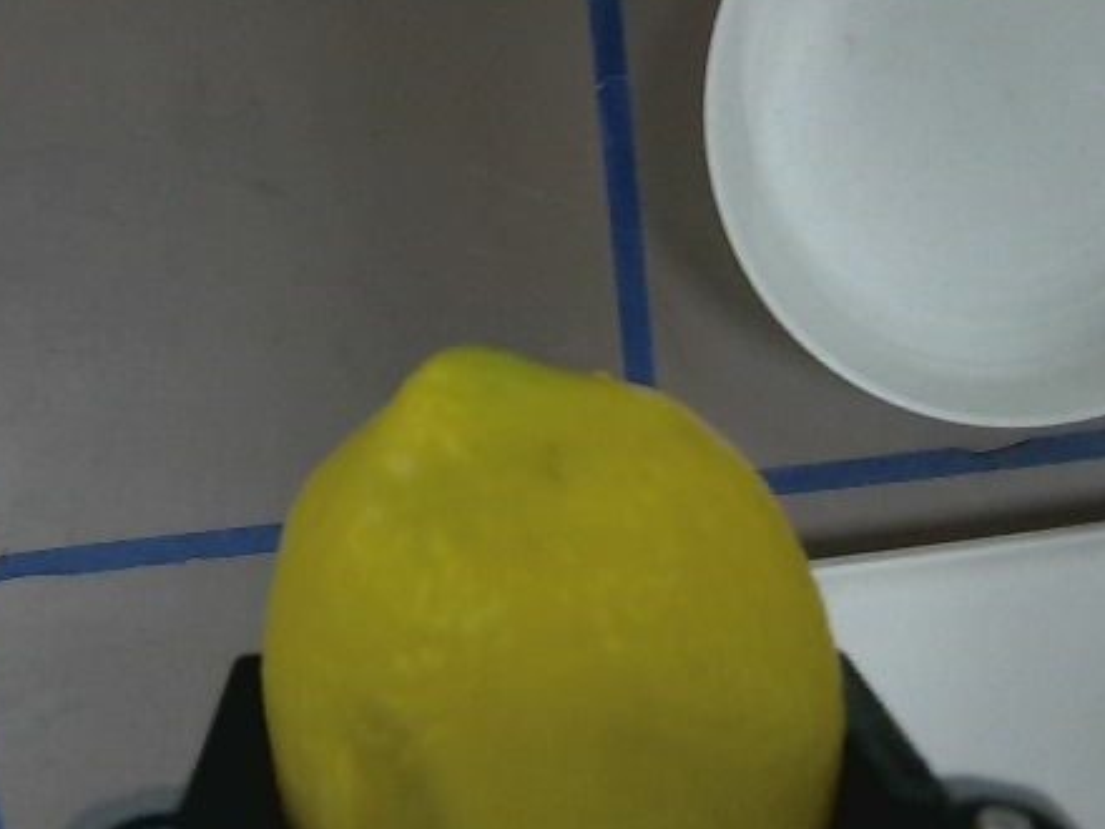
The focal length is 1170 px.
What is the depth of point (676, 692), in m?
0.10
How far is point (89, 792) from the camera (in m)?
0.40
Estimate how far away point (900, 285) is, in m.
0.37
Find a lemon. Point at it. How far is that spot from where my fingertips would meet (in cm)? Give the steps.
Where the fingertips would meet: pixel (538, 707), depth ≈ 16.0 cm
Lemon: pixel (551, 656), depth ≈ 10.2 cm
Ahead = object depth - fingertip depth = 10.2 - 16.0 = -5.8 cm
Right of the fingertips ≈ -0.3 cm
Down from the fingertips ≈ -2.5 cm
Total distance = √(ahead² + right² + down²) = √((-5.8)² + (-0.3)² + (-2.5)²) = 6.3 cm
